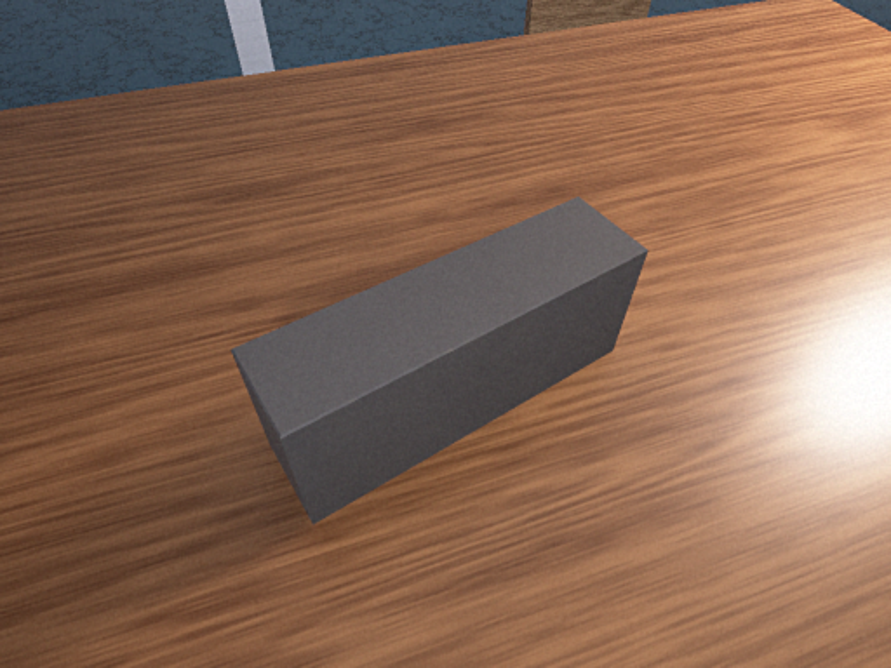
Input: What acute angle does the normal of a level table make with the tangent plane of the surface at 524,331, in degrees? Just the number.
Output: 0
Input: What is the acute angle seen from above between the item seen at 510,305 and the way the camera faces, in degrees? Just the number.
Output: 56
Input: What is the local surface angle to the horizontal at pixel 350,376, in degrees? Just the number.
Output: 0
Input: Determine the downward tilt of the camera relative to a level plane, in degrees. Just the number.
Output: 50
